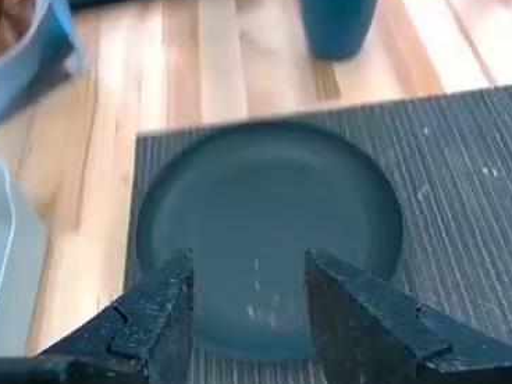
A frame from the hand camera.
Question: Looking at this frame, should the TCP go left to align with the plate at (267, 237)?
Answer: No

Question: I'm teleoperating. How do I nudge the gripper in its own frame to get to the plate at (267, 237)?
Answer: Right 3.4 cm / down 9.6 cm / forward 21.7 cm

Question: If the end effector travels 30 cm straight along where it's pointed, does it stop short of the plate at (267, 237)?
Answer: No

